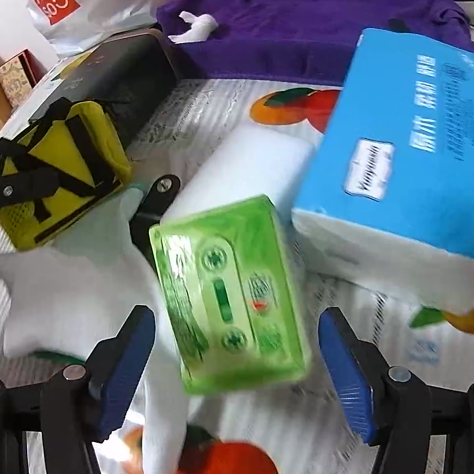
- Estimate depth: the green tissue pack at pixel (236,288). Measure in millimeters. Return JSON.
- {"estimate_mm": 107}
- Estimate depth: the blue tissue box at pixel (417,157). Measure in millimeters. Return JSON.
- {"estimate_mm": 102}
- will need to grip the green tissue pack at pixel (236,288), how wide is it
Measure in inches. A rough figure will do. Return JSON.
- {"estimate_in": 2}
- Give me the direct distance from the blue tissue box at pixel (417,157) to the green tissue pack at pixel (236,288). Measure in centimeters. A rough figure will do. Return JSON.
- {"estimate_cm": 8}
